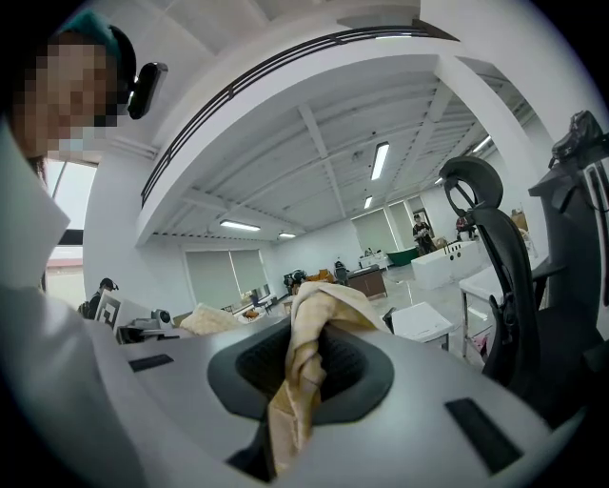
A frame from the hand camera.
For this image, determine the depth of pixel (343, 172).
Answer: ~282 centimeters
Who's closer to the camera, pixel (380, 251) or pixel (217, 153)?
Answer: Pixel (217, 153)
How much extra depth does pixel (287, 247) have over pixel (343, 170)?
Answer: ~296 centimeters
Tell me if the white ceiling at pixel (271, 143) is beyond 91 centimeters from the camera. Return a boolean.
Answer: True
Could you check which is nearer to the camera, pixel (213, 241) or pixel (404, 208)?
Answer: Pixel (213, 241)
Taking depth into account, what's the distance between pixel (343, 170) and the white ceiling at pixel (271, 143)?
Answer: ~166 centimeters
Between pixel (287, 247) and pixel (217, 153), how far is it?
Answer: ~461 centimeters
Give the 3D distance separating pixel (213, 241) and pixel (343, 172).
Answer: ~417 centimeters
